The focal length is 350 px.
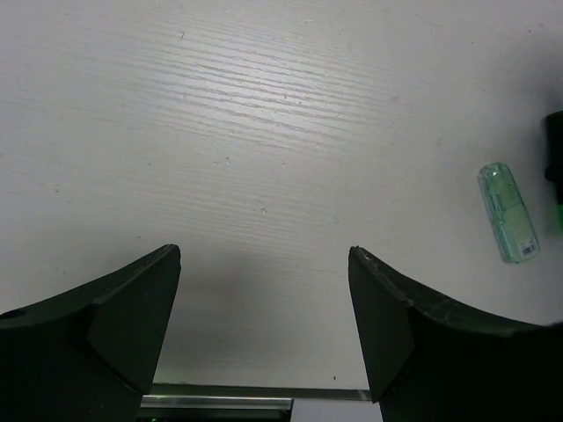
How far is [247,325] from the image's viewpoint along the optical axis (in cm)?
25.1

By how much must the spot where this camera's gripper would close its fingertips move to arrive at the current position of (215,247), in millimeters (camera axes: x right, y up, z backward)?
(-35, -6, -90)

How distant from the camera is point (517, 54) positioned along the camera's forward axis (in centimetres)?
26.1

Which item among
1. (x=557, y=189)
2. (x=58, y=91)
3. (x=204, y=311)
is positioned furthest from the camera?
(x=557, y=189)

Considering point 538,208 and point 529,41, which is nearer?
point 529,41

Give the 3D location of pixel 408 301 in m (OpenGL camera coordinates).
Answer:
(0.033, -0.022, -0.086)

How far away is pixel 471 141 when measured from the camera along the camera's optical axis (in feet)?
0.865

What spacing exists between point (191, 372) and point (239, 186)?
139 mm

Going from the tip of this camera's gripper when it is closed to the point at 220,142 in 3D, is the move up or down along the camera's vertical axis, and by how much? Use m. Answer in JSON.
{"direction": "up", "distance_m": 0.064}

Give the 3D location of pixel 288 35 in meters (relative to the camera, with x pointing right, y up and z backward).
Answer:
(0.009, 0.119, -0.228)

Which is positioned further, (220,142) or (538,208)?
(538,208)

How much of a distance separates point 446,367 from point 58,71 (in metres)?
0.246

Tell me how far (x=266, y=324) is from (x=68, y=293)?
0.587 ft

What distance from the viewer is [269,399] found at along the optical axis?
0.261m

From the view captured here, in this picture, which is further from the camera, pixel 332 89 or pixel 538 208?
pixel 538 208

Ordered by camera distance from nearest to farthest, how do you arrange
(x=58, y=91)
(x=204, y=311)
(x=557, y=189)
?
(x=58, y=91) → (x=204, y=311) → (x=557, y=189)

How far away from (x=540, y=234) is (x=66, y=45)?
0.378 metres

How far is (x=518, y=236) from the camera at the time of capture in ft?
0.881

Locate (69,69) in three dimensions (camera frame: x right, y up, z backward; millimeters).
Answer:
(-125, 88, -208)

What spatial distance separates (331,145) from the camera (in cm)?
24.4

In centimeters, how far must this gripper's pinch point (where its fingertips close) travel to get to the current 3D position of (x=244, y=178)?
9.8

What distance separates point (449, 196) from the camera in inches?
10.50

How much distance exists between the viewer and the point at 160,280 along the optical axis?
0.126 metres

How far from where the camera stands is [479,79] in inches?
10.16

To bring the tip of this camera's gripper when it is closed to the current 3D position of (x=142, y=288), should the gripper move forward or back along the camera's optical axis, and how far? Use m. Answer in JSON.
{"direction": "back", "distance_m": 0.040}

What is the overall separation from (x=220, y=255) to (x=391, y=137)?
0.150m

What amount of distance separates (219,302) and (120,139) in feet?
0.421
